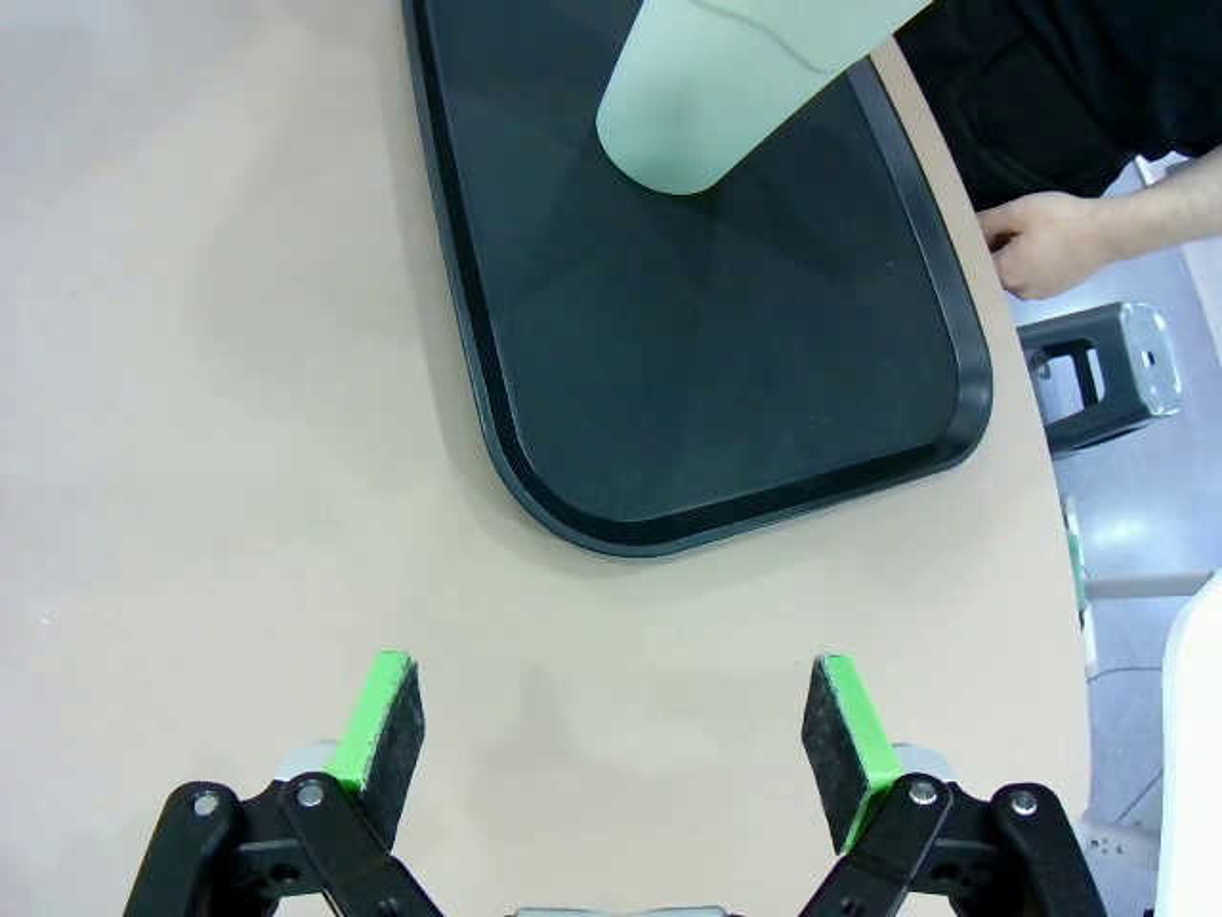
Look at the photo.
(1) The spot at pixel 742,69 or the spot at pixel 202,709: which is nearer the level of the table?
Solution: spot at pixel 202,709
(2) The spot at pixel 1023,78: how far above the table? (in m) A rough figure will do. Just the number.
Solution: 0.02
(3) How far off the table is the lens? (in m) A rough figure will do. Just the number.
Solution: 0.26
